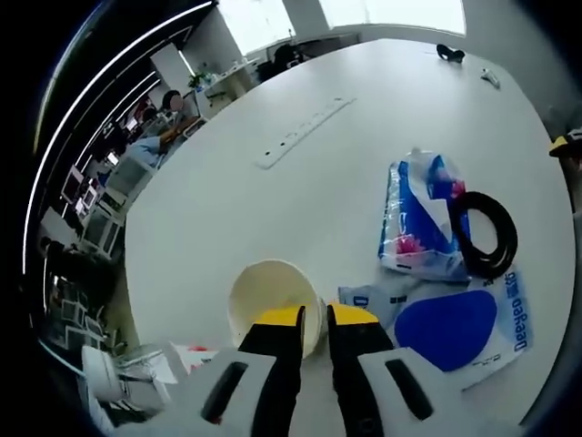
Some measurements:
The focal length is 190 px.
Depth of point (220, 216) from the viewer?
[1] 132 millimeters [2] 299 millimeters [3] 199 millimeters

[2]

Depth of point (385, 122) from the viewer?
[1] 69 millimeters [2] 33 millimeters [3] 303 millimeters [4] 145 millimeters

[3]

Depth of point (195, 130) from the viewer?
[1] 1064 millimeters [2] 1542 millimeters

[2]

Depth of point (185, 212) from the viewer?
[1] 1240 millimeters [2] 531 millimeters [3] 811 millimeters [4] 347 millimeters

[4]

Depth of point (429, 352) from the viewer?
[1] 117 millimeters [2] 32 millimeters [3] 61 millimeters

[1]

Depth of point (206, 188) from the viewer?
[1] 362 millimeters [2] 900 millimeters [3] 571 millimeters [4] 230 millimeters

[1]

